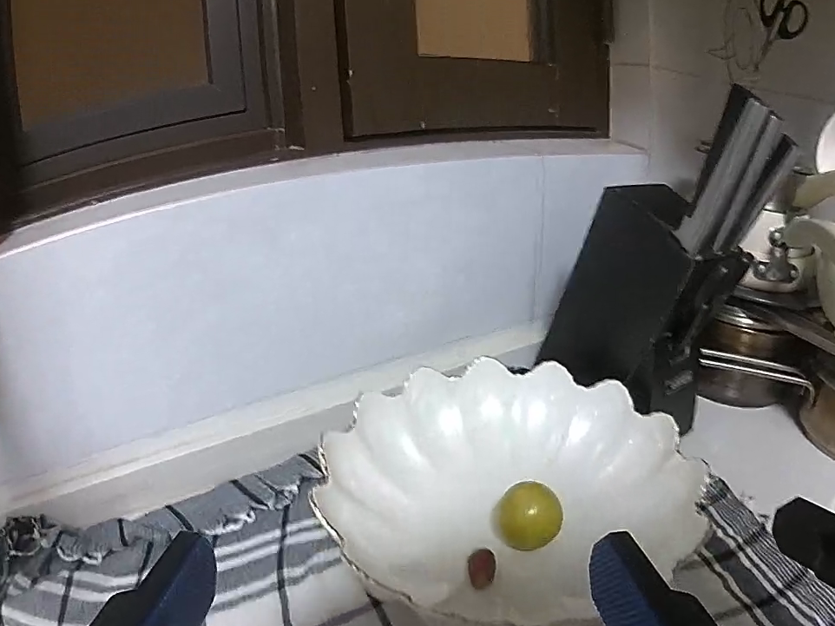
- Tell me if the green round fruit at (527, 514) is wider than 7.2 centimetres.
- No
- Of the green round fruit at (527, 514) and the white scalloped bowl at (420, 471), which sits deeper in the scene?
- The white scalloped bowl
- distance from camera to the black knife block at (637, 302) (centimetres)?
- 40.2 centimetres
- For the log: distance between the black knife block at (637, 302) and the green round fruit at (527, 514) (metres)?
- 0.196 metres
